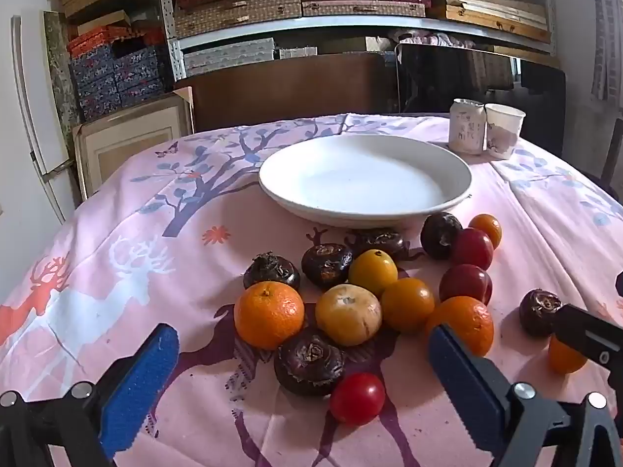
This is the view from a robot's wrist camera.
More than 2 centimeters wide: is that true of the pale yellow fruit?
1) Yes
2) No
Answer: 1) Yes
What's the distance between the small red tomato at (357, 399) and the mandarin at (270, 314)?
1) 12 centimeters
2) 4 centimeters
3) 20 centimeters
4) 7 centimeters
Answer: 4) 7 centimeters
